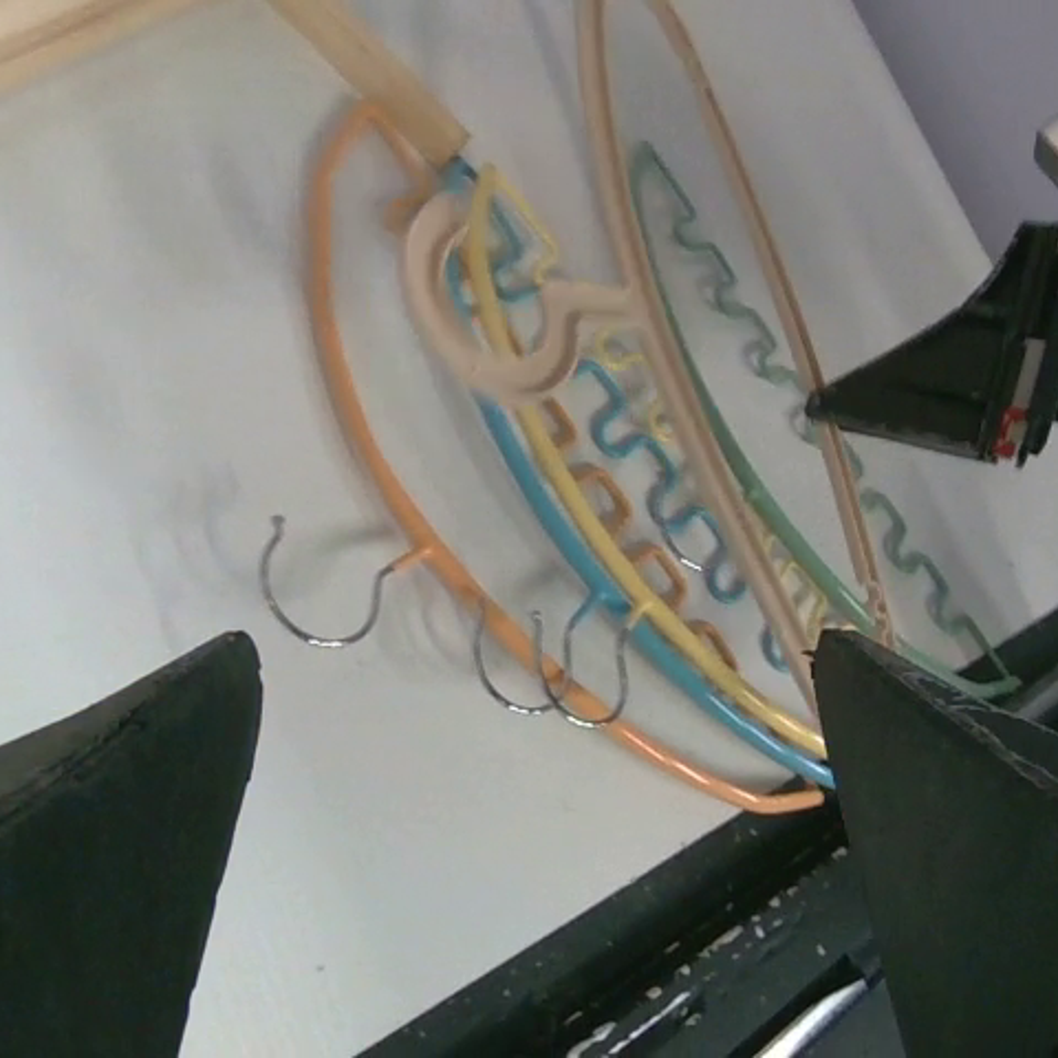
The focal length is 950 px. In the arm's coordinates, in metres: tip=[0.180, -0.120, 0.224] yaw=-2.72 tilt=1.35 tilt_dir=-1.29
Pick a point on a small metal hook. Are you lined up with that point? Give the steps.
Small metal hook: at (585, 611)
Going straight down, the gripper lands at: (200, 814)
Offset right in the picture ≈ 0.148 m
Offset up in the picture ≈ 0.095 m
Picture right, in the arm's axes = (cos(yaw), sin(yaw)) = (cos(-2.72), sin(-2.72)) = (-0.912, -0.409)
Picture up, in the arm's axes = (-sin(yaw), cos(yaw)) = (0.409, -0.912)
Move = offset right × picture right + offset up × picture up = 0.148 × (-0.912, -0.409) + 0.095 × (0.409, -0.912) = (-0.096, -0.147) m
New position = tip + move = (0.180, -0.120) + (-0.096, -0.147) = (0.084, -0.267) m
Length of the move = √((-0.096)² + (-0.147)²) = 0.176 m
Lined up (within 0.02 m)? 0.176 ≥ 0.02, so no
